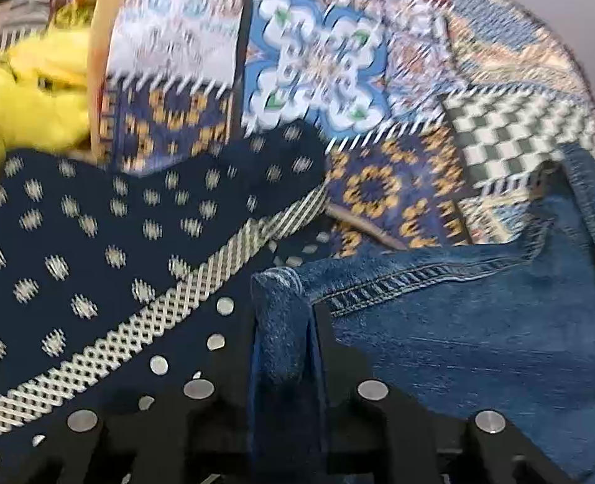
> the surface at [244, 257] or the surface at [589, 50] nearer to camera
surface at [244, 257]
> Let me know the depth of the surface at [426, 321]. Measure in m. Number only.
0.139
> The surface at [413, 193] is less than 0.1 meters from camera, true?
no
> What distance separates the surface at [85, 112] from the camera (m)? Number only.
0.229
> How far into the scene is the surface at [122, 397], counting from the camera (m)? Number only.
0.139
